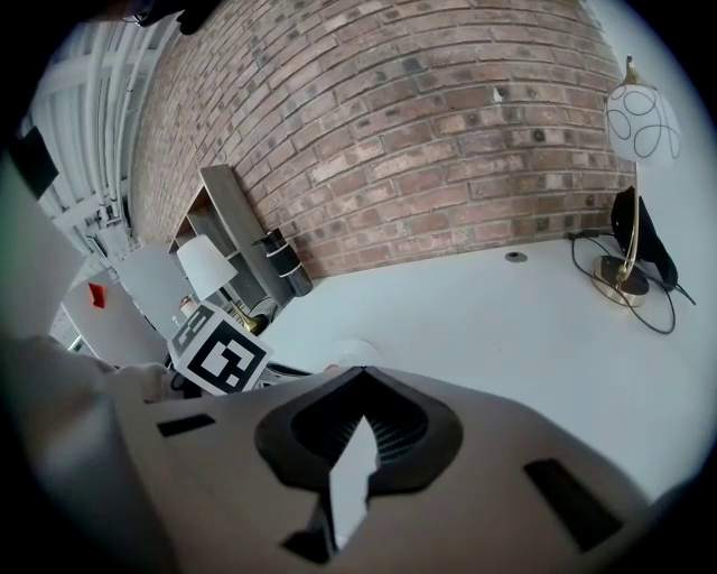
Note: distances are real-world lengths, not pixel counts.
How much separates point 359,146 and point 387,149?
0.074m

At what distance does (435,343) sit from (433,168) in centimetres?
39.8

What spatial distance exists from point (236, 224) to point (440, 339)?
0.691 meters

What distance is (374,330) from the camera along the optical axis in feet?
1.113

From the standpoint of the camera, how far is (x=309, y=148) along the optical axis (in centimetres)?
39.5

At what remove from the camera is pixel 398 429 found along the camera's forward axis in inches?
2.71

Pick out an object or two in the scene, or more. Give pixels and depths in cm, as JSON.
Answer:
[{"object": "plate", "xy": [356, 352], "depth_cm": 29.8}]

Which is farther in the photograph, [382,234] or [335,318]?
[382,234]

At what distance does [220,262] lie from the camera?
0.436 meters

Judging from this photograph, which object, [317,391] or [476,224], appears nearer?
[317,391]

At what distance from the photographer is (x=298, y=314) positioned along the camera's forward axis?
19.86 inches

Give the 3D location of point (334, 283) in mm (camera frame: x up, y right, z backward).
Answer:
(5, -106, -600)

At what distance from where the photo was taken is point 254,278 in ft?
2.545

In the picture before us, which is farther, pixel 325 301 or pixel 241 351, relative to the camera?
pixel 325 301

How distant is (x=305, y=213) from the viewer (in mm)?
525

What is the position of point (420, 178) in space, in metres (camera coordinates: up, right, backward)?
(0.268, 0.143, -0.377)

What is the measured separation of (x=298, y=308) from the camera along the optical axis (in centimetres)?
53.4

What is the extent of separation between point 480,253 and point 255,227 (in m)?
0.770
